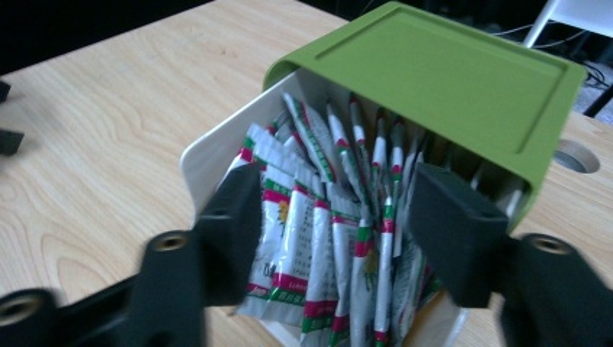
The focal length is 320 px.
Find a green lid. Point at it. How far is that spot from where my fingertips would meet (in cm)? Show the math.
Where the fingertips would meet: pixel (330, 191), depth ≈ 11.2 cm
Green lid: pixel (482, 90), depth ≈ 17.2 cm
Ahead = object depth - fingertip depth = 17.2 - 11.2 = 6.0 cm
Right of the fingertips ≈ 8.8 cm
Down from the fingertips ≈ -5.2 cm
Distance = √(ahead² + right² + down²) = √(6.0² + 8.8² + (-5.2)²) = 11.9 cm
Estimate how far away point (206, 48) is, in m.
0.435
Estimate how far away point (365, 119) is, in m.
0.217
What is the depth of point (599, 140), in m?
0.342
